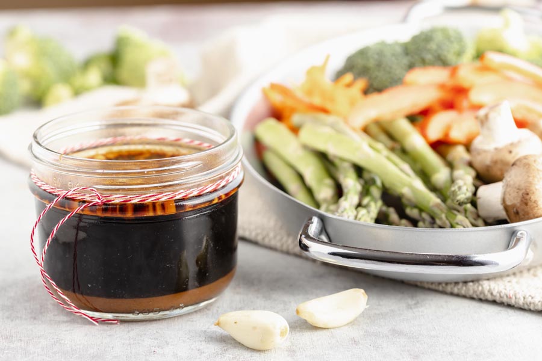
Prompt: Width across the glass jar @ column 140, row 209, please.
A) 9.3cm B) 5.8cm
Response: A

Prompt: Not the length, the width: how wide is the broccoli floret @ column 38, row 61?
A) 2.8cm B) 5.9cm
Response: B

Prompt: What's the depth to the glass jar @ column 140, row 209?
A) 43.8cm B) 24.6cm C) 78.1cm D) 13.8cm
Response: A

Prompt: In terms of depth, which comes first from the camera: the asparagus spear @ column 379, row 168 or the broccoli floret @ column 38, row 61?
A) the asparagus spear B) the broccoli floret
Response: A

